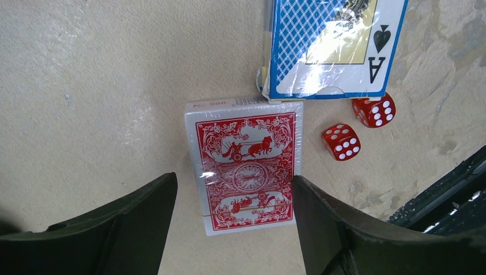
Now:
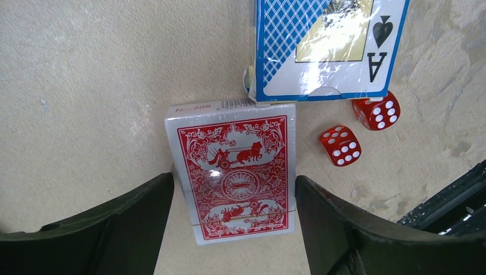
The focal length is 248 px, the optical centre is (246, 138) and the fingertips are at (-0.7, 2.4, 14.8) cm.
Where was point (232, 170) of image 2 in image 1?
[243, 163]
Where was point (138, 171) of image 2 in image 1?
[152, 164]
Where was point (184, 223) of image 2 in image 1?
[192, 216]
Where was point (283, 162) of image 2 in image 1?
[290, 156]
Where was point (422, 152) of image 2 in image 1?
[413, 149]
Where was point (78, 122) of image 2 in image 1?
[99, 116]
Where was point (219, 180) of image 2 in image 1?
[231, 172]
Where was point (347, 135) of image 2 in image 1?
[347, 132]
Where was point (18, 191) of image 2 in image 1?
[35, 182]
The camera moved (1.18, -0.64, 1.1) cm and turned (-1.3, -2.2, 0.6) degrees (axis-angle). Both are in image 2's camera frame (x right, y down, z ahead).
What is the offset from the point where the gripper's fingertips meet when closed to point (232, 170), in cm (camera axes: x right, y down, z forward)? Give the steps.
In image 1: (243, 163)
Lens distortion: small
With the camera's turn undone = (243, 163) rotated by (1.3, 2.2, -0.6) degrees = (253, 157)
Parallax in x = 253 − 232 = 21 px
Pixels from centre = 253 − 246 = 7 px
Depth = (focal length × move right − pixels from centre × move ahead) / parallax = (248 × 1.18 − 7 × 1.1) / 21 = (292.64 − 7.7) / 21 = 284.94 / 21 = 13.6 cm
Right of the camera = (x − centre x) × depth / focal length = (232 − 246) × 13.6 / 248 = -0.8 cm
Down from the camera = (y − centre y) × depth / focal length = (170 − 138) × 13.6 / 248 = 1.8 cm
Offset = (right, down, depth) − fingertips = (-0.8, 1.8, 13.6) − (-0.7, 2.4, 14.8) = (-0.1, -0.6, -1.2) cm
Would the fingertips close on that exact spot? maybe
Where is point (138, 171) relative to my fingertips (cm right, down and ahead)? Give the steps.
In image 1: (152, 164)
Lens distortion: small
With the camera's turn undone = (152, 164) rotated by (1.3, 2.2, -0.6) degrees = (163, 159)
Parallax in x = 163 − 138 = 25 px
Pixels from centre = 163 − 246 = -83 px
Depth = (focal length × move right − pixels from centre × move ahead) / parallax = (248 × 1.18 − (-83) × 1.1) / 25 = (292.64 − (-91.3)) / 25 = 383.94 / 25 = 15.4 cm
Right of the camera = (x − centre x) × depth / focal length = (138 − 246) × 15.4 / 248 = -6.7 cm
Down from the camera = (y − centre y) × depth / focal length = (171 − 138) × 15.4 / 248 = 2.0 cm
Offset = (right, down, depth) − fingertips = (-6.7, 2.0, 15.4) − (-0.7, 2.4, 14.8) = (-6.0, -0.4, 0.6) cm
Would the fingertips close on that exact spot? no
